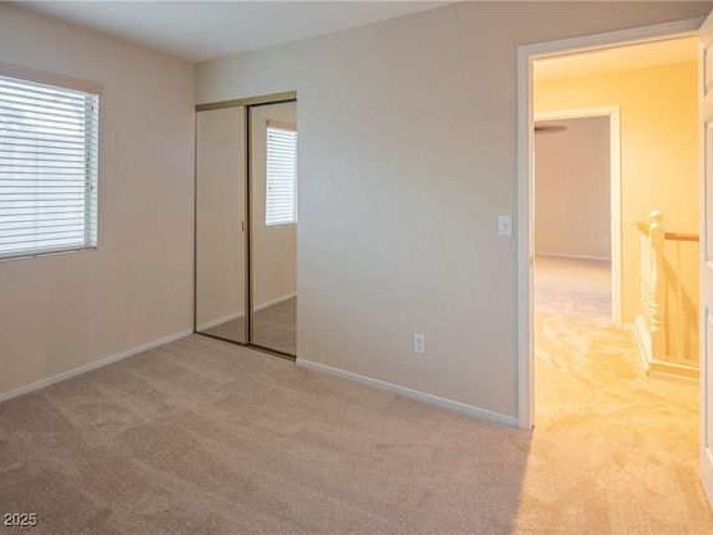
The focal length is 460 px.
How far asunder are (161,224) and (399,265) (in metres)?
2.18

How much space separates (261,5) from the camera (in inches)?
110

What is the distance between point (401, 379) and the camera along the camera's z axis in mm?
3058

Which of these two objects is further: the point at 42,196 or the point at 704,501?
the point at 42,196

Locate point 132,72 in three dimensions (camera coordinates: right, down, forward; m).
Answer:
(-1.74, -1.52, 3.60)

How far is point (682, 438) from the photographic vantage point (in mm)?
2412

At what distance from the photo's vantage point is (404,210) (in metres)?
2.95

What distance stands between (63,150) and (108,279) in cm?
98

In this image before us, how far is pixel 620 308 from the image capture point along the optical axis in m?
4.46

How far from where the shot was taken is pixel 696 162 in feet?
13.3

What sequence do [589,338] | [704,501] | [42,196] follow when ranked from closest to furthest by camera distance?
[704,501], [42,196], [589,338]

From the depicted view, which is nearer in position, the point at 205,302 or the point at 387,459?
the point at 387,459

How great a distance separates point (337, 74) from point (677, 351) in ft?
11.4

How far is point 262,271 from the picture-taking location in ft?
12.8

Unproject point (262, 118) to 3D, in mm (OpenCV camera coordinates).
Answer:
(-765, -1220, 3772)

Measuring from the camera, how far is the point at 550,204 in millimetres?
9317

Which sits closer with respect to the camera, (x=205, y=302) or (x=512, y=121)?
(x=512, y=121)

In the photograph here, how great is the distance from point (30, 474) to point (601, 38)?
11.4 ft

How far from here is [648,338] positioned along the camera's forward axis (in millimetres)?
3614

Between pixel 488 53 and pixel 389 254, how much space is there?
1.33 metres

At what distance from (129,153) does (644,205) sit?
4574mm

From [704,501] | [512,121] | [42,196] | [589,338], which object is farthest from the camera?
[589,338]

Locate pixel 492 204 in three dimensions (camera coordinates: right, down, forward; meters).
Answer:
(0.78, -0.36, 2.60)
